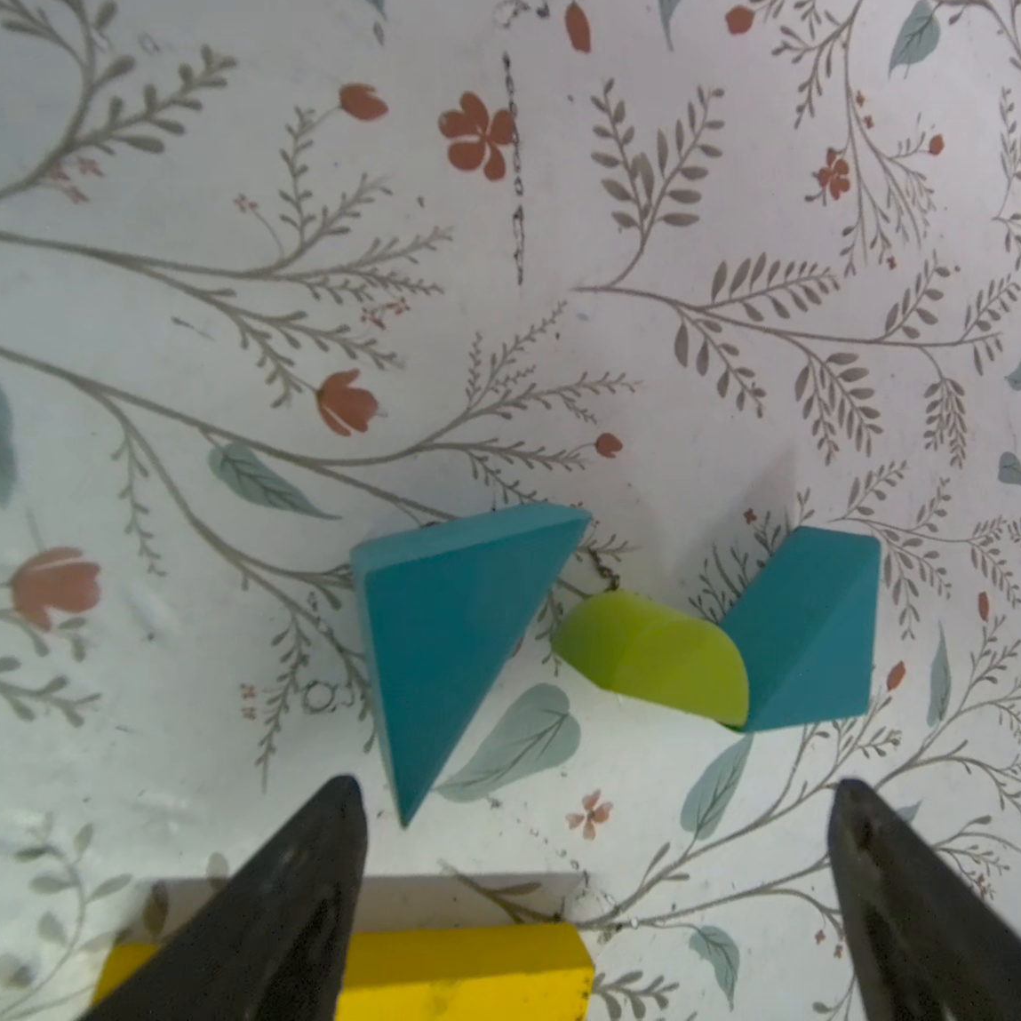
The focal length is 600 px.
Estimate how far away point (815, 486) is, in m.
0.18
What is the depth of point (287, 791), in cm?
11.5
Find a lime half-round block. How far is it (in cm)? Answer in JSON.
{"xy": [651, 658], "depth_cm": 11.6}
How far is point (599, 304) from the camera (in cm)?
14.2
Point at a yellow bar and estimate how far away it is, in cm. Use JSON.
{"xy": [465, 969], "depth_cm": 11.8}
